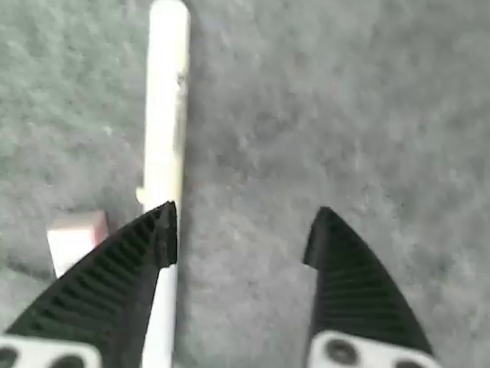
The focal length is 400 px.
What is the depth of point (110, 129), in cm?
13.8
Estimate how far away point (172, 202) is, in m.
0.125
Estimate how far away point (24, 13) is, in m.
0.126
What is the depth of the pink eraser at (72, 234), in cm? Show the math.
Real span: about 2.2 cm
Edge pixels: (50, 253), (102, 210)
Span in the image = sqrt((102 - 50)^2 + (253 - 210)^2) = 67 px
Distance = focal length * real span / span in the image = 400 * 2.2 / 67 = 13.1 cm
